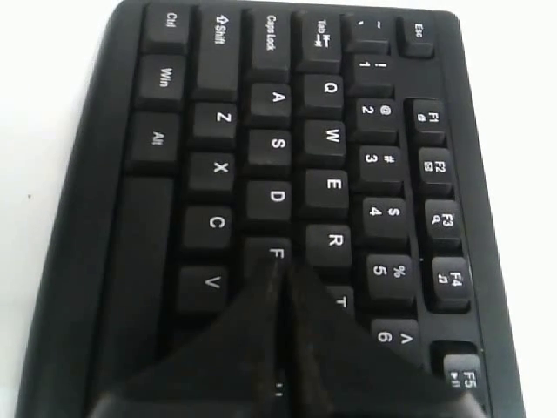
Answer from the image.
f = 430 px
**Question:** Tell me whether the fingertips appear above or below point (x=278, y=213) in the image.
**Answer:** below

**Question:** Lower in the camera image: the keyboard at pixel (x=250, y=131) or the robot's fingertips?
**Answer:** the robot's fingertips

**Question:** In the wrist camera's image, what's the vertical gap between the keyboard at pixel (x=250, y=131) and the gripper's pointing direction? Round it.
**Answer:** up: 4 cm

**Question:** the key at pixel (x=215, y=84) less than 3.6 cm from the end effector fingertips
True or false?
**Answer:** false

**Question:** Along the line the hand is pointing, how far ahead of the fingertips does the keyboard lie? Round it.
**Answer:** approximately 4 cm

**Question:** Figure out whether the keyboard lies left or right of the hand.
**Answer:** left

